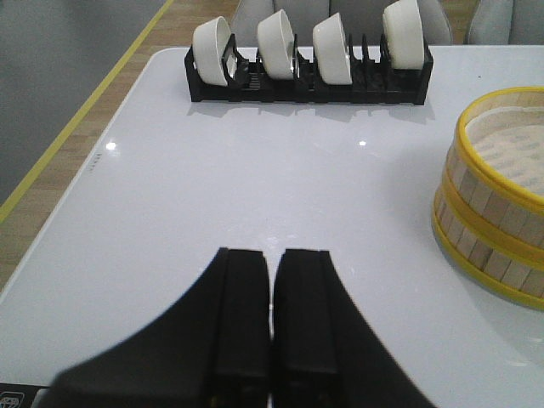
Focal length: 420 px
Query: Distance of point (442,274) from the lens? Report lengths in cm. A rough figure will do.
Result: 46 cm.
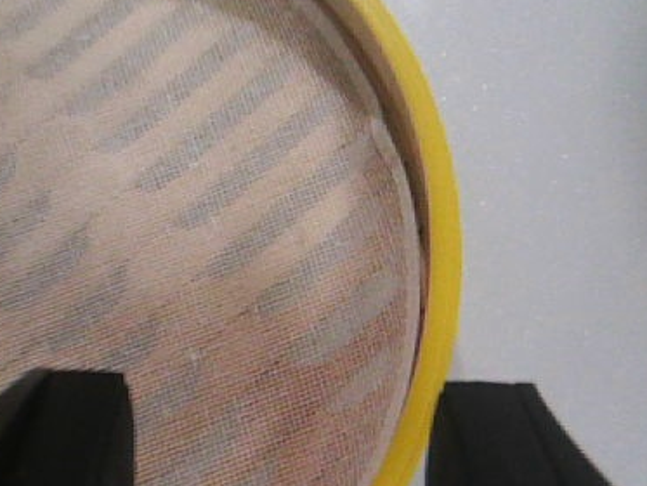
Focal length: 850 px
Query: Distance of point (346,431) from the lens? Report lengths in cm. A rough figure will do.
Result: 21 cm.
